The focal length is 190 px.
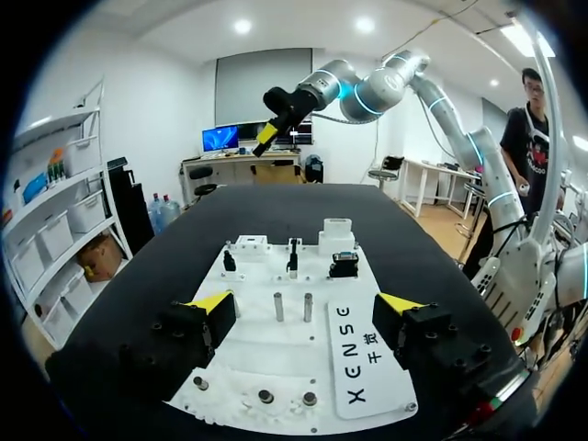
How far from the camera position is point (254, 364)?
14.3 cm

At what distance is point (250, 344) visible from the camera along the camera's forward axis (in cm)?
16.5

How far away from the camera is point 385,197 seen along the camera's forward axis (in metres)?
0.65

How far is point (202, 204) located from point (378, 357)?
63.7 cm

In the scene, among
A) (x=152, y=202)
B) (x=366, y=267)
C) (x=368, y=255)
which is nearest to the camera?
(x=366, y=267)

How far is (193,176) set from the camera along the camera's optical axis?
1851 millimetres

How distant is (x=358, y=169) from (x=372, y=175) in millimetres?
831

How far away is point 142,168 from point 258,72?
7.588 feet

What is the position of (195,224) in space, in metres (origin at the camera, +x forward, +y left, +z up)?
(0.441, 0.275, 0.000)

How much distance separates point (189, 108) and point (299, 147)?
1.81m

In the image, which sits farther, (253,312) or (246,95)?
(246,95)

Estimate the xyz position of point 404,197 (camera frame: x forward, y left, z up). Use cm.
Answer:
(266.9, -156.4, 42.3)

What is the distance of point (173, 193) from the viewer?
2.15m

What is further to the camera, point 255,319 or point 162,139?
point 162,139

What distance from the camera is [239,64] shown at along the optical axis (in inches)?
91.73

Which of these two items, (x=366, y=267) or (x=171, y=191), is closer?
(x=366, y=267)

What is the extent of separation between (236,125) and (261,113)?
1.449 feet

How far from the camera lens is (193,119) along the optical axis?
2266 mm

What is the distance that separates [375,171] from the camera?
2.19 m

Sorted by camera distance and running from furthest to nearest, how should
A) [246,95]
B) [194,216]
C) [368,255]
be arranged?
[246,95]
[194,216]
[368,255]

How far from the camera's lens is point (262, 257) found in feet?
1.02

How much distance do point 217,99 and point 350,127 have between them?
2312 mm

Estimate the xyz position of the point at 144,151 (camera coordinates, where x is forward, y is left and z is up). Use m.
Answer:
(1.528, 1.795, 0.833)
